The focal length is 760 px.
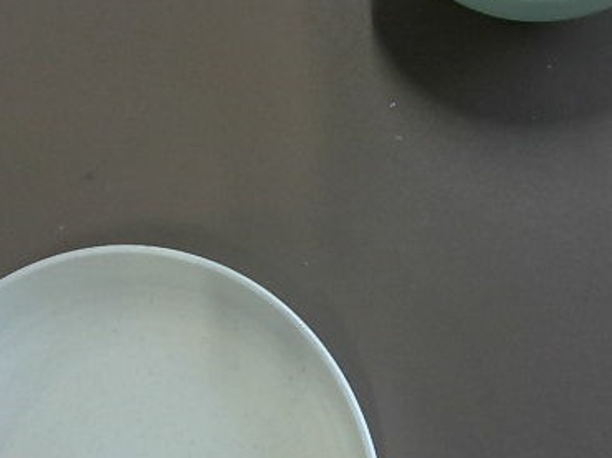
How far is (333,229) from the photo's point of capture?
305 mm

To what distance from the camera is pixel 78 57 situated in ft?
1.149

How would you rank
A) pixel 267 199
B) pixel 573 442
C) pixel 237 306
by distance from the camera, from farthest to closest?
pixel 267 199 > pixel 237 306 > pixel 573 442

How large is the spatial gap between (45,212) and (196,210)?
0.068m

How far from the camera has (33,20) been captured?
0.360 m

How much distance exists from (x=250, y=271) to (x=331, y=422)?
0.070 meters

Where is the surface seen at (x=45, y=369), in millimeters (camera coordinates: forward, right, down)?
(314, -103, 56)

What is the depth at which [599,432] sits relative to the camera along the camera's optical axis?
0.264 metres

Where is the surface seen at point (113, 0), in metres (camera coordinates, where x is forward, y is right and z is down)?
(0.353, -0.086, -0.103)

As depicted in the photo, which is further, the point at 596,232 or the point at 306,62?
the point at 306,62

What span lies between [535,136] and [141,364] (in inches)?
7.02

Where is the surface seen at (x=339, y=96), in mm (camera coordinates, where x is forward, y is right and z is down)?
(316, 14, -55)

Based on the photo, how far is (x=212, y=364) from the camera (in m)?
0.300

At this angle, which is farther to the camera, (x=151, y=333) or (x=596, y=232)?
(x=151, y=333)

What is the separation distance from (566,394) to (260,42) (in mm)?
190

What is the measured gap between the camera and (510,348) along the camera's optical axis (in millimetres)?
278

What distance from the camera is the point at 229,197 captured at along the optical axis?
31.9 centimetres

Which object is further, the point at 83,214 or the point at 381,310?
the point at 83,214

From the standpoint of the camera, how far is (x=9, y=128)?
351 mm

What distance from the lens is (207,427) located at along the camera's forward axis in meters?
0.297

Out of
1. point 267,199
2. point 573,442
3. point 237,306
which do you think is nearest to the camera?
point 573,442

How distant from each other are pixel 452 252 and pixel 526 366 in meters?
0.051

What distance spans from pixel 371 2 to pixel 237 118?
75 millimetres
